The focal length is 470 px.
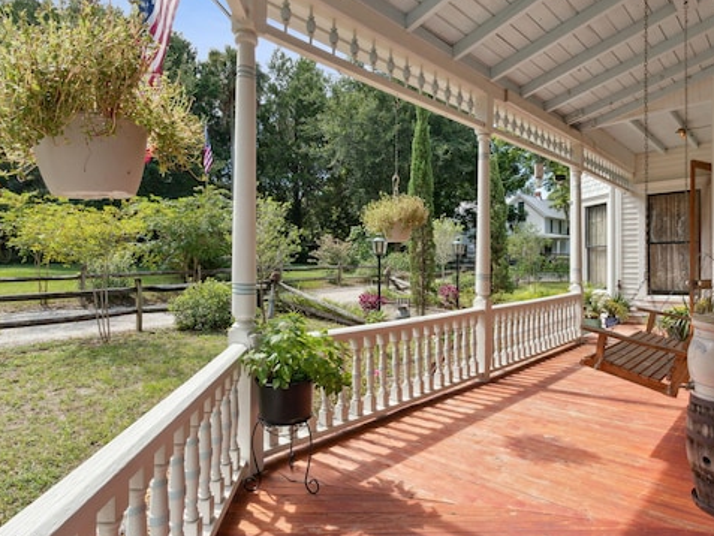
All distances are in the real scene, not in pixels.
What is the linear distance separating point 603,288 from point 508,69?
20.2 feet

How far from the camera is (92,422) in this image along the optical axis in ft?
15.1

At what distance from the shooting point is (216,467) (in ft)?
6.73

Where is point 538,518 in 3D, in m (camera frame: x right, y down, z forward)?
(0.82, 1.14, 2.18)

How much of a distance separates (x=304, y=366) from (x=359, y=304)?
334 inches

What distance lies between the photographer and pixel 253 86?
243 centimetres

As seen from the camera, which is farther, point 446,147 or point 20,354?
point 446,147

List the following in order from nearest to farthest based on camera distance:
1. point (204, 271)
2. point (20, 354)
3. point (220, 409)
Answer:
point (220, 409) → point (20, 354) → point (204, 271)

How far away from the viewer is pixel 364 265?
1640 cm

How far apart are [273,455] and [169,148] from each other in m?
1.89

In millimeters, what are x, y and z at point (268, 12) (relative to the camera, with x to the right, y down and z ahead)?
(-507, -1468, 2629)

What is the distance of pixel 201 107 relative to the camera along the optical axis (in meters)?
18.1

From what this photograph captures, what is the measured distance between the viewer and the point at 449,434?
3.21 metres

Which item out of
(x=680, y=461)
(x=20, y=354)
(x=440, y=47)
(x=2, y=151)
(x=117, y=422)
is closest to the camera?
(x=2, y=151)

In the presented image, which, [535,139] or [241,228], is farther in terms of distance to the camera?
[535,139]

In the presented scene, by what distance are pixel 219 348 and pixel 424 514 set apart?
5.56 meters

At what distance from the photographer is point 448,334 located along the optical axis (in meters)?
4.25

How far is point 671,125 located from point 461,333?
502cm

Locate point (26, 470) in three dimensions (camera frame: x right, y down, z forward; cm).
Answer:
(-260, 159, 370)

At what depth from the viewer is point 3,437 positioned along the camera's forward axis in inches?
162

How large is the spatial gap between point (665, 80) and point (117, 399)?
7106 millimetres

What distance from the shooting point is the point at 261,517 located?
2.18 m

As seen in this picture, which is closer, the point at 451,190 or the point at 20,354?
the point at 20,354
